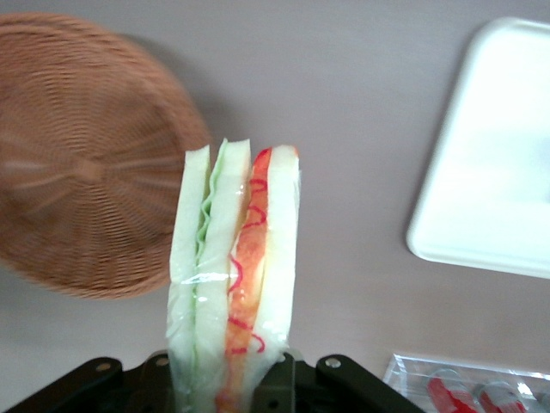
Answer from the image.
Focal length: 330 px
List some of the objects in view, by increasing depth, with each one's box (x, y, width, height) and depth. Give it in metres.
- brown wicker basket: [0, 13, 210, 286]; 0.358 m
- white plastic tray: [407, 18, 143, 260]; 0.391 m
- red bottle: [427, 369, 52, 44]; 0.470 m

